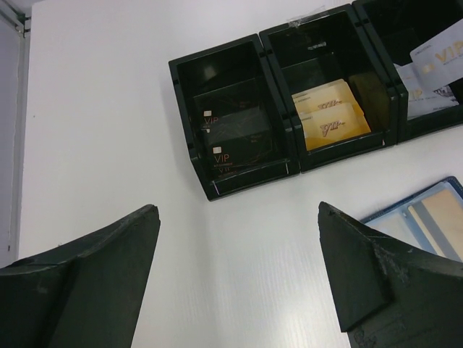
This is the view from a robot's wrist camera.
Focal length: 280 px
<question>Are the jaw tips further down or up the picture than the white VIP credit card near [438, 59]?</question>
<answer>down</answer>
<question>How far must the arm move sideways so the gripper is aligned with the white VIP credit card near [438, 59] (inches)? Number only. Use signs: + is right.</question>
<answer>9.6</answer>
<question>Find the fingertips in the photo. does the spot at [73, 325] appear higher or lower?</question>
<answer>lower</answer>
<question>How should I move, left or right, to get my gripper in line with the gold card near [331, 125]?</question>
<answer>right</answer>
